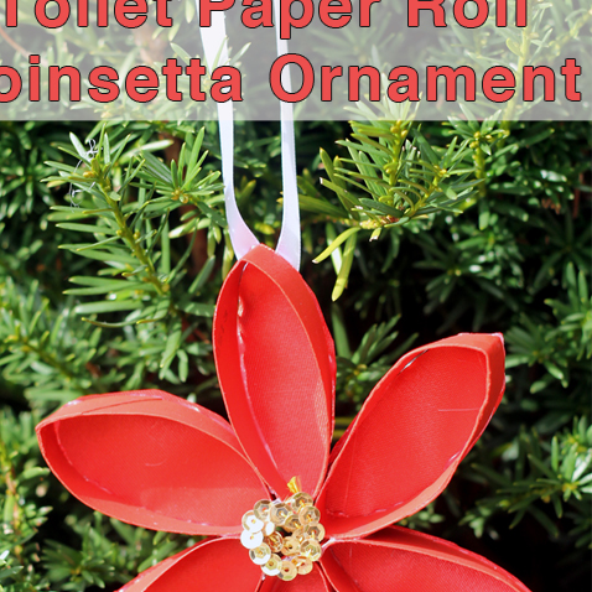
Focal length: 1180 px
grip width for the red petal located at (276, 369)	2.8 centimeters.
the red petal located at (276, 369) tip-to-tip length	6.1 centimeters.
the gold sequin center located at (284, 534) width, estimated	1.9 centimeters.
